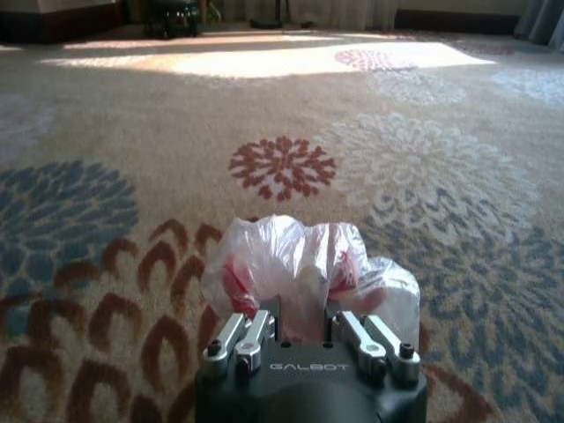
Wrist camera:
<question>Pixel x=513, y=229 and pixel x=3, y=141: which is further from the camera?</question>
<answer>pixel x=3, y=141</answer>
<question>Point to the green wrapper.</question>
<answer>Not in the image</answer>
